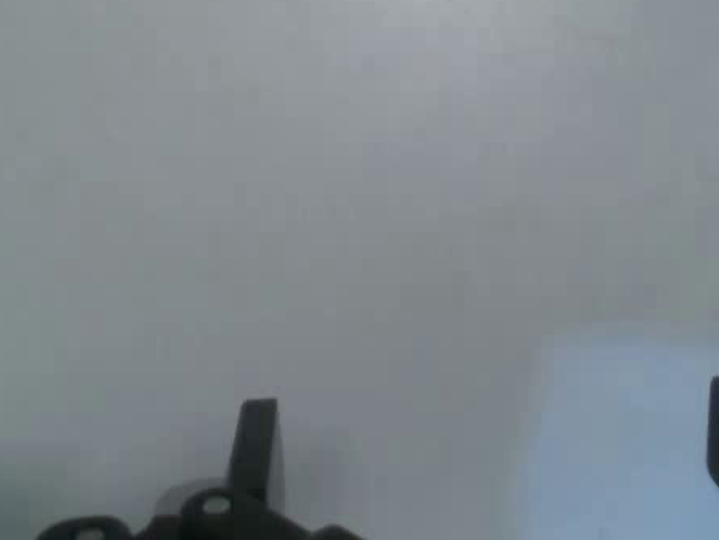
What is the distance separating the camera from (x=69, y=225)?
0.919ft

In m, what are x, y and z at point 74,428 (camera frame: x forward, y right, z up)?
(0.284, -0.084, -0.047)

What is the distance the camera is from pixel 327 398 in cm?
30.5

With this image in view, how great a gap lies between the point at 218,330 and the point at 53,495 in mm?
68

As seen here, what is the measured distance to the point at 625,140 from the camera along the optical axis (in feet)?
1.077

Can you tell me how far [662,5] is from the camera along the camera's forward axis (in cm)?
32.9

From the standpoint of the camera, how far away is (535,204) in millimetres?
321

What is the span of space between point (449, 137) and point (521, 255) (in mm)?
46

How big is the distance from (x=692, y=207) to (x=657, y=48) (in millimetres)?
55

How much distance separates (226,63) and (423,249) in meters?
0.085

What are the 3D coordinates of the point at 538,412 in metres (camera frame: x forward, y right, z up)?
(0.326, 0.059, -0.047)

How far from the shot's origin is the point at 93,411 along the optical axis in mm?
286

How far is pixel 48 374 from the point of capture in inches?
11.07

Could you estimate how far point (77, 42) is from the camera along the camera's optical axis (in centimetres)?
27.7

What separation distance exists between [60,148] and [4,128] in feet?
0.053

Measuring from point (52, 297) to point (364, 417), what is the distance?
104 millimetres

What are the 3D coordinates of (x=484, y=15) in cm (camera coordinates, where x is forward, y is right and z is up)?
(31.2, 4.0, 8.1)

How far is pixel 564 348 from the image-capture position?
1.074ft
